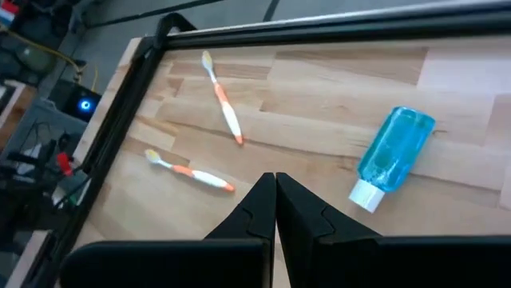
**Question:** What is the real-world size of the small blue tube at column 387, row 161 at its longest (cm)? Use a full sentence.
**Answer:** Based on the photo, the length of the small blue tube at column 387, row 161 is estimated at 8.7 cm.

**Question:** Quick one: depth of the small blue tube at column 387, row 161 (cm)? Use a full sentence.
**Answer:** From where the picture was taken, the small blue tube at column 387, row 161 is about 20.3 cm away.

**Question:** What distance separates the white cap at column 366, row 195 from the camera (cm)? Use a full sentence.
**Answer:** Relative to the camera, the white cap at column 366, row 195 sits at a depth of 20.4 cm.

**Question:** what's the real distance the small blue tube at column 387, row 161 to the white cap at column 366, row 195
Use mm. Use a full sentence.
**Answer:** Between the small blue tube at column 387, row 161 and the white cap at column 366, row 195, the distance is 32 mm.

